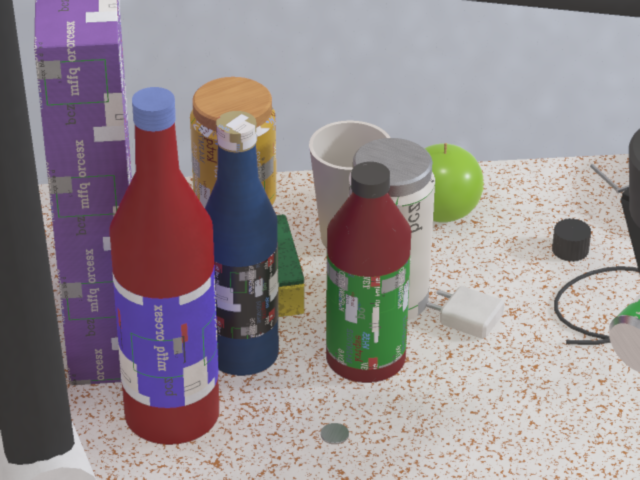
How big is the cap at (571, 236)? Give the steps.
Actual size ≈ 3.8 cm
Opposite edges: (569, 260), (574, 218)
Size in the image = sqrt((574 - 569)^2 + (260 - 218)^2) = 42 px
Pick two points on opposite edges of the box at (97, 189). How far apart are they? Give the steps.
Actual size ≈ 5.8 cm
Opposite edges: (49, 193), (127, 187)
Size in the image = sqrt((127 - 49)^2 + (193 - 187)^2) = 78 px
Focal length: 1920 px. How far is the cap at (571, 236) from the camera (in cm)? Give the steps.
Distance = focal length * actual size / size in the image = 1920 * 3.8 / 42 = 173.7 cm
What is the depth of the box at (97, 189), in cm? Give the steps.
Distance = focal length * actual size / size in the image = 1920 * 5.8 / 78 = 142.8 cm
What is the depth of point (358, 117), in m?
2.12
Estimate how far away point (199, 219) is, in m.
1.40
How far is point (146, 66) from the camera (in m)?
2.05
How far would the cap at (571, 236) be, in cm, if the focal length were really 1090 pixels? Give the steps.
Distance = focal length * actual size / size in the image = 1090 * 3.8 / 42 = 98.6 cm
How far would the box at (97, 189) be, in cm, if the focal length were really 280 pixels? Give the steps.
Distance = focal length * actual size / size in the image = 280 * 5.8 / 78 = 20.8 cm
